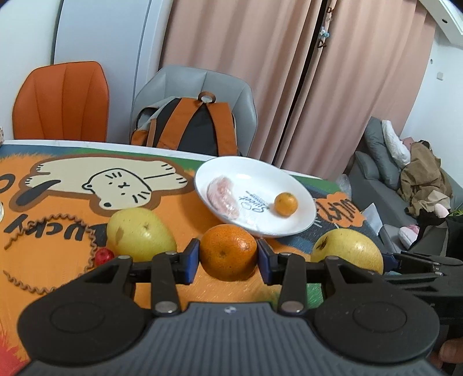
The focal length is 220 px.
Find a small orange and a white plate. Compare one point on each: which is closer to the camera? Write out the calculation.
Small orange: pixel (227, 247), depth ≈ 13.2 cm
White plate: pixel (257, 182), depth ≈ 40.7 cm
Compare the depths: 13.2 < 40.7
Closer: small orange
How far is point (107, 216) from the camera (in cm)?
26.4
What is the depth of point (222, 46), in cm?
116.3
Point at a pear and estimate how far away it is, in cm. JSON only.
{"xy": [135, 232], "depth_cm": 19.3}
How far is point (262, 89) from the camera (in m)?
1.368
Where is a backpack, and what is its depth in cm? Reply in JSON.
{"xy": [200, 125], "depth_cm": 66.9}
